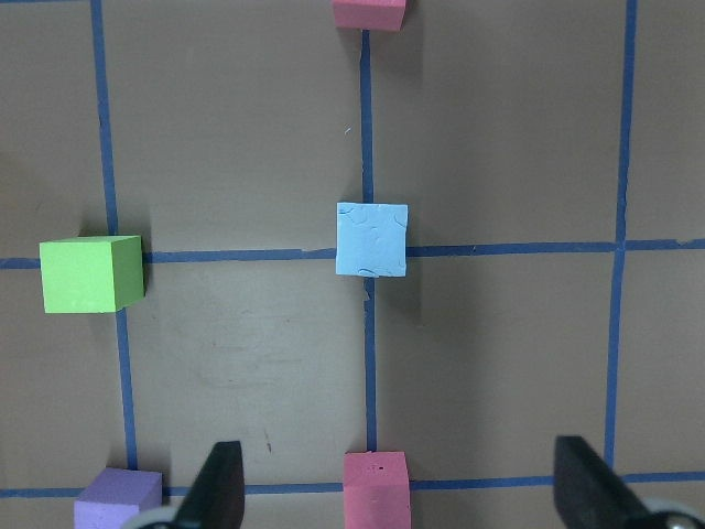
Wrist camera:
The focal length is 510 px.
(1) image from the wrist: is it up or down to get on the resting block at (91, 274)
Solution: Up
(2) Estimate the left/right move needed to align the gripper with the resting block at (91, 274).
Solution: Left by 23.7 centimetres
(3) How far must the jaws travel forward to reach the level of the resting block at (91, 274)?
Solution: Approx. 27.2 centimetres
